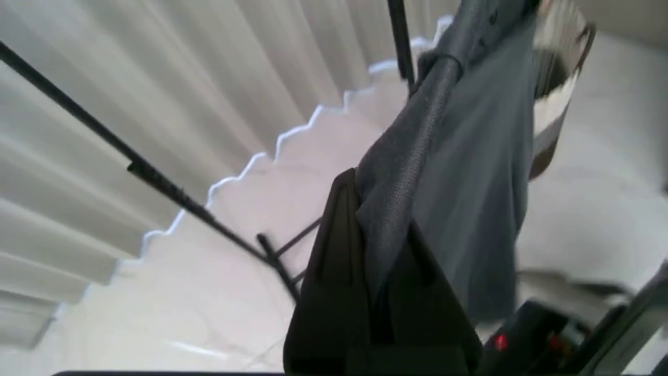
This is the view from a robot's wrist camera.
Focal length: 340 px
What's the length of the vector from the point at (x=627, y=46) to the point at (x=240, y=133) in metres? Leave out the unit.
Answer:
1.64
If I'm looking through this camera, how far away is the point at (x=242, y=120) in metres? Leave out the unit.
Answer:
1.46
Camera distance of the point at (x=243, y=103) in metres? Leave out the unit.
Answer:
1.42
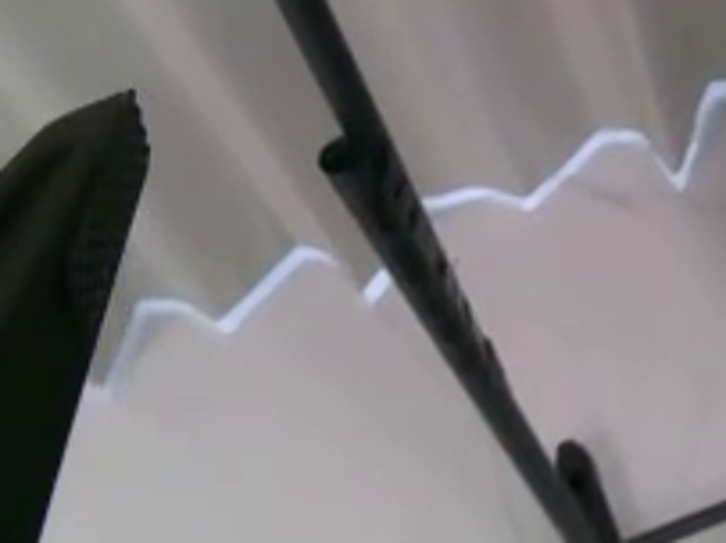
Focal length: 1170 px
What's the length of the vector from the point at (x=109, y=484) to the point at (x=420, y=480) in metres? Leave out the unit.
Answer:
0.39
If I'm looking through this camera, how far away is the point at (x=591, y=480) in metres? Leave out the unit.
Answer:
1.21
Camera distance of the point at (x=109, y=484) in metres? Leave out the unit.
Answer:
1.44
